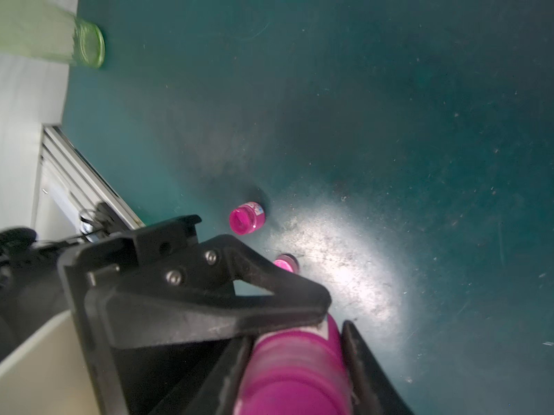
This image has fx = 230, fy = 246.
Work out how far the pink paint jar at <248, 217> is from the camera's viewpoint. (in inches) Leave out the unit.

10.8

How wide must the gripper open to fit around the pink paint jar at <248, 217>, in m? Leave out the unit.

0.045

